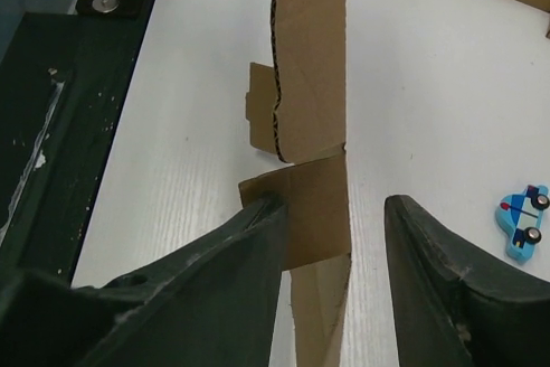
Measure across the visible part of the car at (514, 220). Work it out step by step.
True size ≈ 4.1 cm
Endpoints: (495, 216), (540, 226)
Size in pixels = √((540 - 495)² + (226 - 216)²) = 46 px
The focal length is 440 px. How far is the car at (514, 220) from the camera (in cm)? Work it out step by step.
Distance from the camera = focal length · true size / size in pixels = 440 · 4.1 / 46 = 39.2 cm
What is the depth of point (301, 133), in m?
0.128
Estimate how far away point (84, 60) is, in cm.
47.6
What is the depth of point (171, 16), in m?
0.526
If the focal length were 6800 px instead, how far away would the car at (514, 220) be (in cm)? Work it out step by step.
Distance from the camera = focal length · true size / size in pixels = 6800 · 4.1 / 46 = 606.1 cm
